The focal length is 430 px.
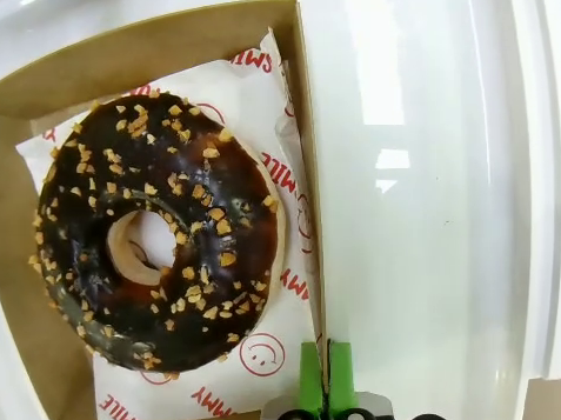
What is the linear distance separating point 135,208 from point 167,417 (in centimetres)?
9.0

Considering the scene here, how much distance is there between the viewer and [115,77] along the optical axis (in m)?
0.141

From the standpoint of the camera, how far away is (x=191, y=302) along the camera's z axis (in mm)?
120

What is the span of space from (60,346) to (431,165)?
0.166 metres

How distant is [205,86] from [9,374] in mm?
188

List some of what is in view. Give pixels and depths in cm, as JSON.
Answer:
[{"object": "donut", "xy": [154, 231], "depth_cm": 14.4}, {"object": "holder", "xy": [307, 167], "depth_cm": 13.3}]

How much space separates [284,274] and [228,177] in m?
0.043

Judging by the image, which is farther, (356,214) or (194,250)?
(356,214)

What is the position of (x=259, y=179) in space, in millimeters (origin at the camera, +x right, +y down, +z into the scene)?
(-6, -9, 120)

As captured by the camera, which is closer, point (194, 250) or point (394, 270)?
point (194, 250)

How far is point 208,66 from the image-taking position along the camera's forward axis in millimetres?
139

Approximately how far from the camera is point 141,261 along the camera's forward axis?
0.143 m

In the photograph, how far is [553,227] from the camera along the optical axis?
0.379ft

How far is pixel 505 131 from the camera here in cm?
12.7

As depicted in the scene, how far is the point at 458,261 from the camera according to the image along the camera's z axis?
141 mm

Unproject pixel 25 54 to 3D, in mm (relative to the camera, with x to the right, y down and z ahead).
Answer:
(-113, -71, 158)

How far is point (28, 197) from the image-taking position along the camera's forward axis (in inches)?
6.16
